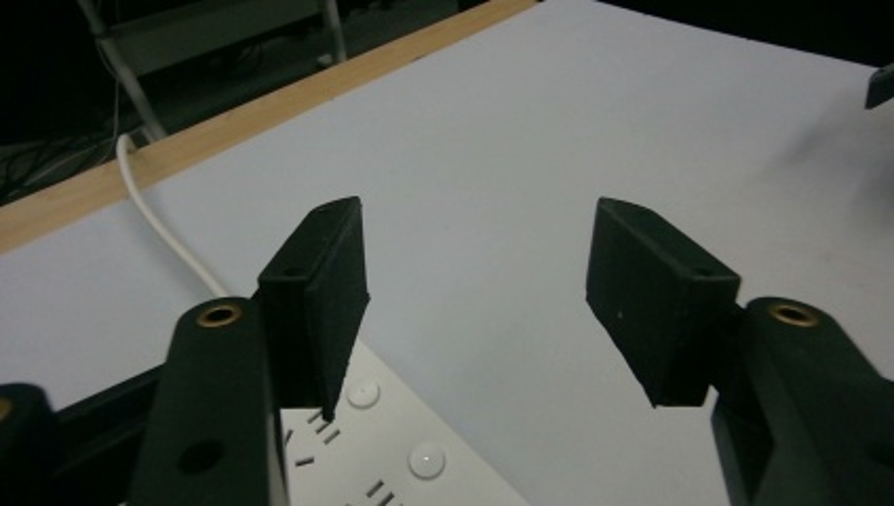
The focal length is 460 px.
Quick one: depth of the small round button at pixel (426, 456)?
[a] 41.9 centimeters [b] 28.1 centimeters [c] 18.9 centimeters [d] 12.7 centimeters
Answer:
c
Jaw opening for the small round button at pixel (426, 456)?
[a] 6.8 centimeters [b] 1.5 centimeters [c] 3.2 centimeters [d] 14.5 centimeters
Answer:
b
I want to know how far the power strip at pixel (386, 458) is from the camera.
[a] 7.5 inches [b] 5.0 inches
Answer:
a
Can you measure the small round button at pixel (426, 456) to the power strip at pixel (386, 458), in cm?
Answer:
1.7 centimeters
